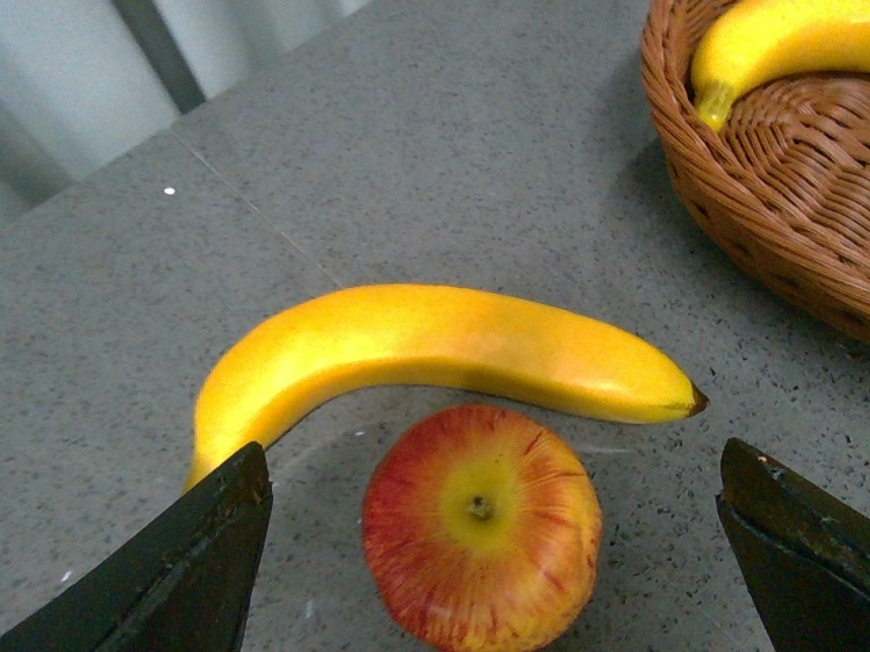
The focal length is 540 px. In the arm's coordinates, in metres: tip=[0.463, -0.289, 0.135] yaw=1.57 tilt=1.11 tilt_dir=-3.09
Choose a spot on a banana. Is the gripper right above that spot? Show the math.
Banana: pixel (437, 348)
Spot straight below the gripper: (486, 514)
Gap right in the image: about -0.016 m
Gap up in the image: about 0.068 m
Image right, in the arm's axes = (cos(yaw), sin(yaw)) = (cos(1.57), sin(1.57)) = (0.001, 1.000)
Image up, in the arm's axes = (-sin(yaw), cos(yaw)) = (-1.000, 0.001)
Move = gap right * image right + gap up * image up = -0.016 * (0.001, 1.000) + 0.068 * (-1.000, 0.001) = (-0.068, -0.016) m
New position = tip + move = (0.463, -0.289) + (-0.068, -0.016) = (0.395, -0.305) m
Length of the move = sqrt((-0.068)^2 + (-0.016)^2) = 0.070 m
Lined up (within 0.02 m)? 0.070 >= 0.02, so no
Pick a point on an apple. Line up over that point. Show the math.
Apple: pixel (483, 526)
Spot straight below the gripper: (486, 514)
Gap right in the image: about -0.001 m
Gap up in the image: about -0.003 m
Image right, in the arm's axes = (cos(yaw), sin(yaw)) = (cos(1.57), sin(1.57)) = (0.001, 1.000)
Image up, in the arm's axes = (-sin(yaw), cos(yaw)) = (-1.000, 0.001)
Move = gap right * image right + gap up * image up = -0.001 * (0.001, 1.000) + (-0.003) * (-1.000, 0.001) = (0.003, -0.001) m
New position = tip + move = (0.463, -0.289) + (0.003, -0.001) = (0.466, -0.290) m
Length of the move = sqrt(0.003^2 + (-0.001)^2) = 0.003 m
Lined up to begin with (within 0.02 m)? 0.003 < 0.02, so yes
